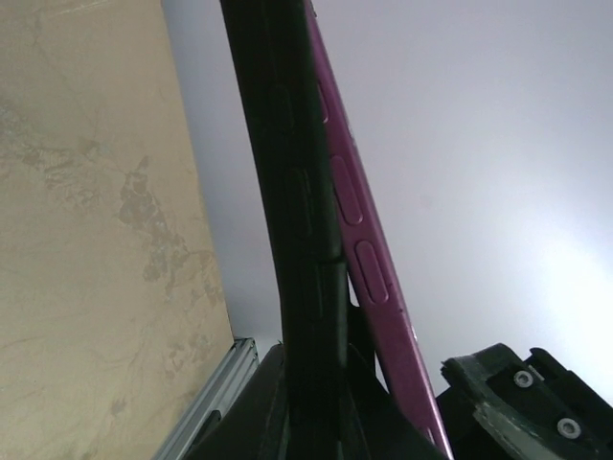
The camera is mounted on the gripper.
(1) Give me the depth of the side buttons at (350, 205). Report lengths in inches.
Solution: approx. 2.9 in
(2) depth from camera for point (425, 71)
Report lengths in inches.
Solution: approx. 26.0 in
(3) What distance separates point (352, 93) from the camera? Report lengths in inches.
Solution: approx. 26.9 in
